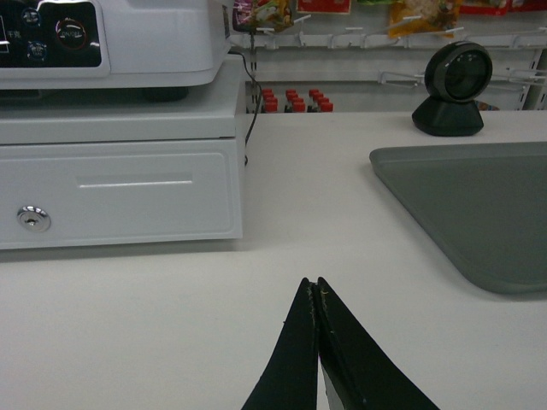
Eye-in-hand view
Could you figure out which of pixel (181,254) and pixel (207,139) is farther away?
Pixel (181,254) is more distant.
Could you figure out which of pixel (157,349) and the checkout seen at (257,257) is farther away?
The checkout seen at (257,257) is more distant.
Could you figure out which of pixel (286,17) and pixel (79,223) is farther away?
Pixel (286,17) is more distant.
Could you figure out which of pixel (434,89) and pixel (55,213) is farther away?
Pixel (434,89) is more distant.
Pixel (157,349) to the checkout seen at (257,257), how far? Report lengths in centimeters.
I get 10.4 cm.
